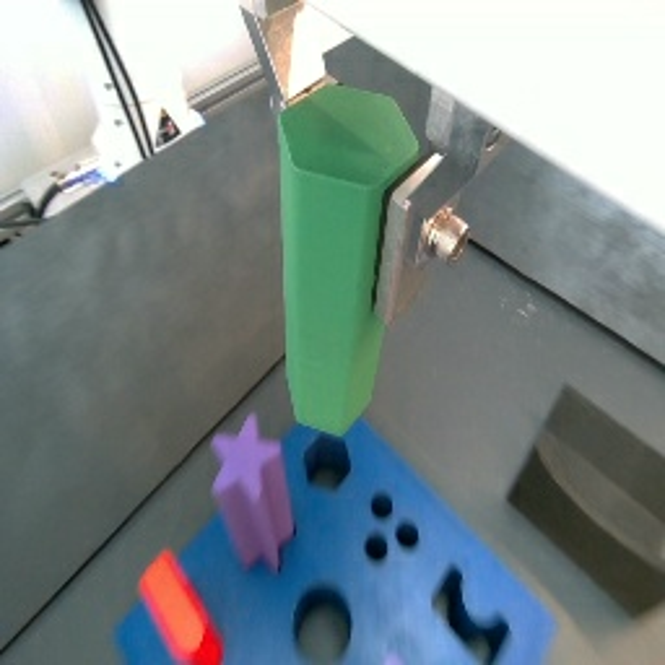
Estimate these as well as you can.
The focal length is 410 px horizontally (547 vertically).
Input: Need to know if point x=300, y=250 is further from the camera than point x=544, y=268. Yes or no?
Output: No.
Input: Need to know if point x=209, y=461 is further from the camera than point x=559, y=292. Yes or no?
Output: No.
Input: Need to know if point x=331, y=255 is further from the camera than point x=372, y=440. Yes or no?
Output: No.
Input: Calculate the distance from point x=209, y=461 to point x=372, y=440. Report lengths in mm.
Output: About 170 millimetres.
